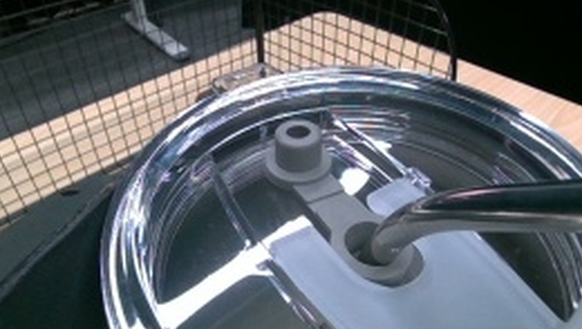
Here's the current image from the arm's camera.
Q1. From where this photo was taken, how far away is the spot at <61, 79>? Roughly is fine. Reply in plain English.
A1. From the viewpoint of this photo, the spot at <61, 79> is 1.63 metres away.

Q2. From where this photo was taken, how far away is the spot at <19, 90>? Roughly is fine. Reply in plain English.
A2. From the viewpoint of this photo, the spot at <19, 90> is 1.58 metres away.

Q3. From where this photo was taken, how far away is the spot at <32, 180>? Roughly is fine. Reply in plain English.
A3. From the viewpoint of this photo, the spot at <32, 180> is 0.41 metres away.

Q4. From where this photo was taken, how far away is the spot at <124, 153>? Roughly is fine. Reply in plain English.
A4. From the viewpoint of this photo, the spot at <124, 153> is 0.43 metres away.

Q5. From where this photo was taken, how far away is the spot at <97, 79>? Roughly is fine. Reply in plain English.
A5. From the viewpoint of this photo, the spot at <97, 79> is 1.64 metres away.

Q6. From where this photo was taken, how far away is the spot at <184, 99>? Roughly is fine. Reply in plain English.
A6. From the viewpoint of this photo, the spot at <184, 99> is 0.50 metres away.

